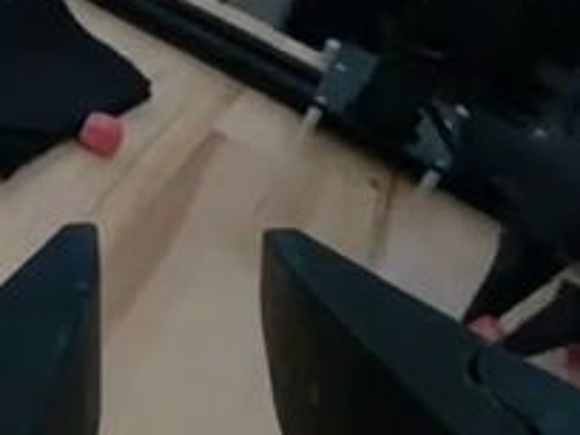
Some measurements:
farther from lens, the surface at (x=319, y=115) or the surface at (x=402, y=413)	The surface at (x=319, y=115).
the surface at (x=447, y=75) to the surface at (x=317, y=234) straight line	21.8 centimeters.
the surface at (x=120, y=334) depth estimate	45.2 centimeters.
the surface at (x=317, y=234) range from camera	63.6 centimeters.
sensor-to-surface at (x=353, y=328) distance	8.3 centimeters.
